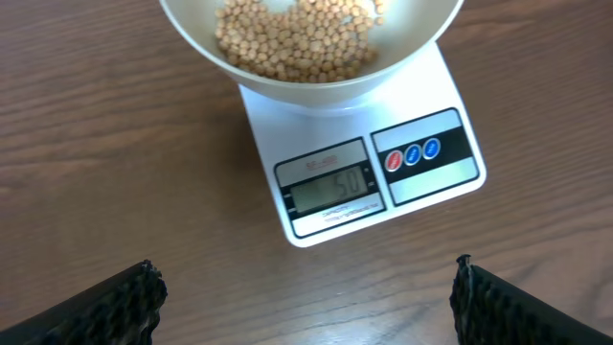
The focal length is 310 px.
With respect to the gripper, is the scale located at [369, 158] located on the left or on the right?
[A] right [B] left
A
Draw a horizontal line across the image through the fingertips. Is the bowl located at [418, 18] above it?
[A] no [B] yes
B
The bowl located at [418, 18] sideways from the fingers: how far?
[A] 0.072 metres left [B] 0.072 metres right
B
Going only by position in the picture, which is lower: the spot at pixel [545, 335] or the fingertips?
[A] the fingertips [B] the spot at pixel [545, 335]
B
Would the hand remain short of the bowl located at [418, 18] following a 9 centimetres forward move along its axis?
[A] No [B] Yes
B
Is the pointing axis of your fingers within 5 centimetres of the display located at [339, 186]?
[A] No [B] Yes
B
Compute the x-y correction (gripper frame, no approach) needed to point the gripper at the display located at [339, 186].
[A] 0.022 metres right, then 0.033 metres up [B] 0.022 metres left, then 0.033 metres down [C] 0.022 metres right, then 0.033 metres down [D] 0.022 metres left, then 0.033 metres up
C
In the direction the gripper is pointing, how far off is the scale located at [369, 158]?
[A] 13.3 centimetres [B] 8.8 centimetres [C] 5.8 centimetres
A
